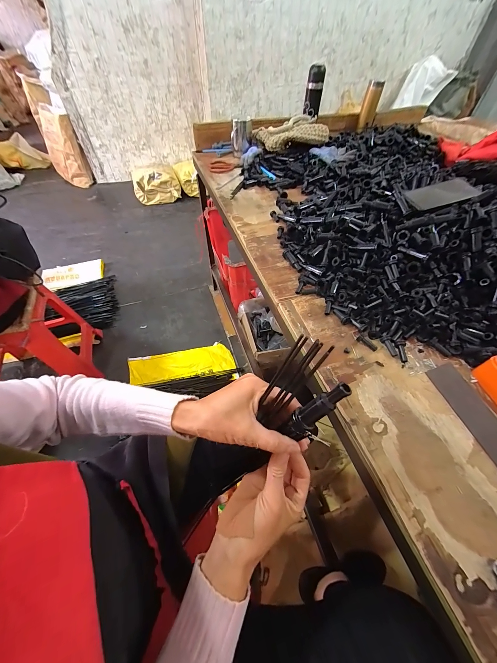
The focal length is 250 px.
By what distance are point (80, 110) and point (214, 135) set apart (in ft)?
5.46

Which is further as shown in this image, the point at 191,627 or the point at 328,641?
the point at 328,641

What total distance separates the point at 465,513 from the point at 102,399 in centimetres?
47.4

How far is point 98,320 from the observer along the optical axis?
1.34m

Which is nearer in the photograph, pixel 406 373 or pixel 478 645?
pixel 478 645

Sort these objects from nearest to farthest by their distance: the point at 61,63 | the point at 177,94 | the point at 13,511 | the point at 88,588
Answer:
1. the point at 13,511
2. the point at 88,588
3. the point at 61,63
4. the point at 177,94

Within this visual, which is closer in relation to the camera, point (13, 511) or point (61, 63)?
point (13, 511)

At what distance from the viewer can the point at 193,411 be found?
274mm

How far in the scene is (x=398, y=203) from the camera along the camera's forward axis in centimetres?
54.3

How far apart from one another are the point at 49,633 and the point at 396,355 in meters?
0.50

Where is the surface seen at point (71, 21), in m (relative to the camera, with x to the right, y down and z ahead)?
(-1.190, -2.078, 1.645)

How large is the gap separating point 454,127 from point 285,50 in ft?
5.37

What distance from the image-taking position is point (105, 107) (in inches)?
76.60

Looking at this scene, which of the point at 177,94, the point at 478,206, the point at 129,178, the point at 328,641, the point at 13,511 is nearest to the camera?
the point at 13,511

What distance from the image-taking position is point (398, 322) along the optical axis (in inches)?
17.83

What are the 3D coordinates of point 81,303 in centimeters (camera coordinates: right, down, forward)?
(-92.4, -15.7, 135.9)

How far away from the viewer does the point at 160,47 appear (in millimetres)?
1849

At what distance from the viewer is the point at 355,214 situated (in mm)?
575

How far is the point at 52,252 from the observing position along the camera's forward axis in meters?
1.65

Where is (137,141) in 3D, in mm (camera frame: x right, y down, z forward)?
(-964, -1652, 2129)

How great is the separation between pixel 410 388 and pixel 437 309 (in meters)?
0.17

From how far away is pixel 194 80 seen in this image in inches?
79.68

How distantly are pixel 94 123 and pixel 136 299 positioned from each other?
1.68 meters
